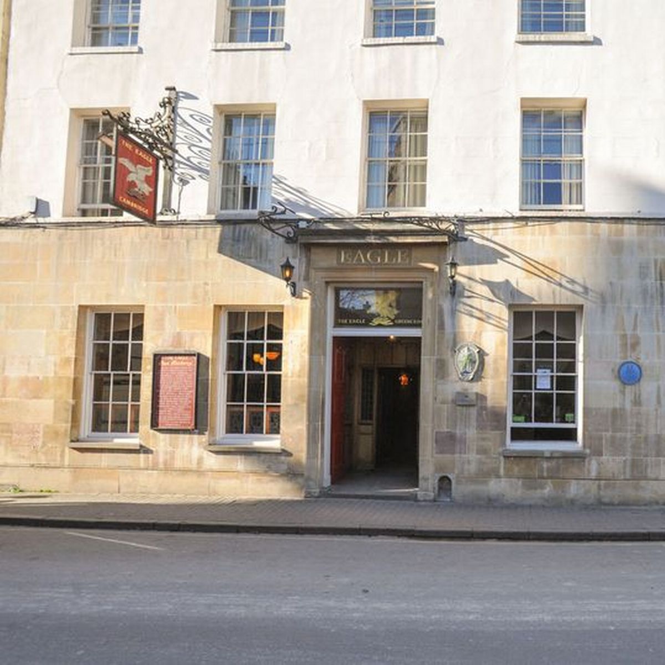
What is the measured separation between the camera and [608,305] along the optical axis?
1324 centimetres

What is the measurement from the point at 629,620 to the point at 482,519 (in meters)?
5.31

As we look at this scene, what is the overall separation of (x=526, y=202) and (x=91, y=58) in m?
8.67

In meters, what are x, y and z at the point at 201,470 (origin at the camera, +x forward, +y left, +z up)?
(13.98, 2.34, -2.47)

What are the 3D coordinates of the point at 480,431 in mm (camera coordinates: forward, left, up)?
(13344, -2532, -1690)

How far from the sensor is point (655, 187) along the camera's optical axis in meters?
13.3

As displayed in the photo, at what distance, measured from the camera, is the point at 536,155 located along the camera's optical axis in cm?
1391

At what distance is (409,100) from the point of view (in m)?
14.1

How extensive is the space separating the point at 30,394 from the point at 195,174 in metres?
5.13

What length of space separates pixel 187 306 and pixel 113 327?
170 centimetres

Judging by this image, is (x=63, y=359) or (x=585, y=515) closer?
(x=585, y=515)

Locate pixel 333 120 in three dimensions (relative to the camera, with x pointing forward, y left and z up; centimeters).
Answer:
(1421, -3, 386)

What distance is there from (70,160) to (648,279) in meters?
10.7

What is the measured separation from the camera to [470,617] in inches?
257

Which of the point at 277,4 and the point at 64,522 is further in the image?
the point at 277,4

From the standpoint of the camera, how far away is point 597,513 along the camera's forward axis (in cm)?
1226

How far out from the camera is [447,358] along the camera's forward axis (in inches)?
532

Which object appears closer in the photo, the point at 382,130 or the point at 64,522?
the point at 64,522

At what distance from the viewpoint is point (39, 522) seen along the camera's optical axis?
11734 mm

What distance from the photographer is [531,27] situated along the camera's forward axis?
1410 centimetres

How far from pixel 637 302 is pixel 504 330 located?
2242 mm
